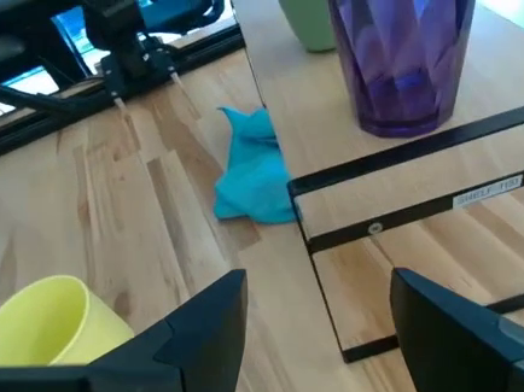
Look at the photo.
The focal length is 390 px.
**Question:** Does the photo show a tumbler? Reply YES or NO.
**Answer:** YES

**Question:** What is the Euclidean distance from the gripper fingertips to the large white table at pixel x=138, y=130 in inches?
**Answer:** I can't spot any large white table.

